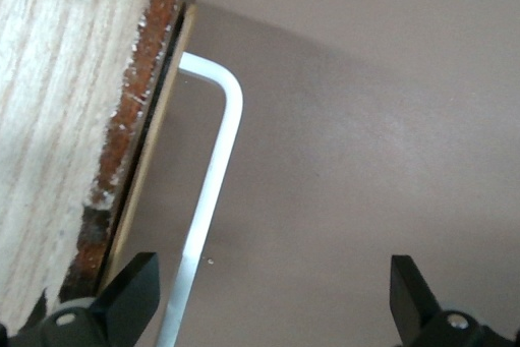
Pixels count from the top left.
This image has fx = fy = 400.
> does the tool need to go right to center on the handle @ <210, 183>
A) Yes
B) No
B)
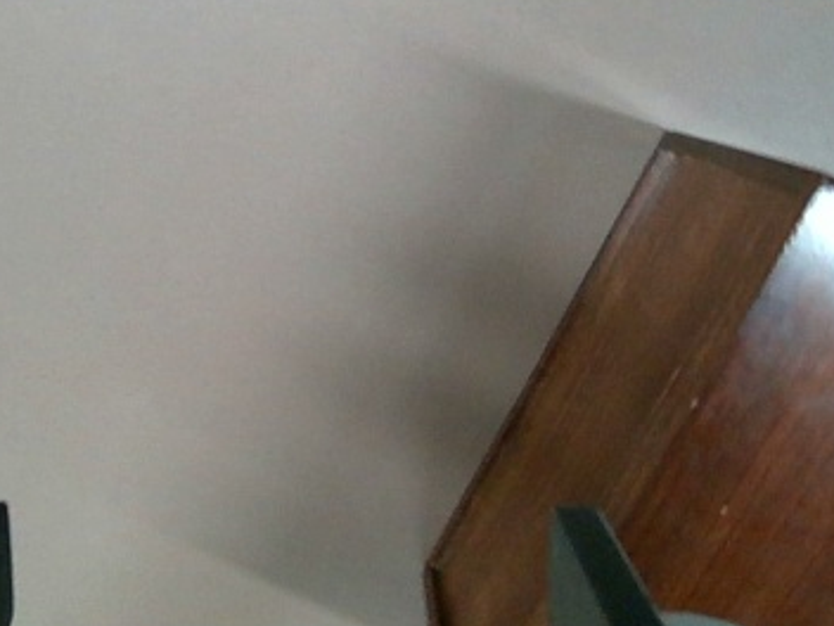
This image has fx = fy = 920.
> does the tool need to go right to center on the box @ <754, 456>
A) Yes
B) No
A)
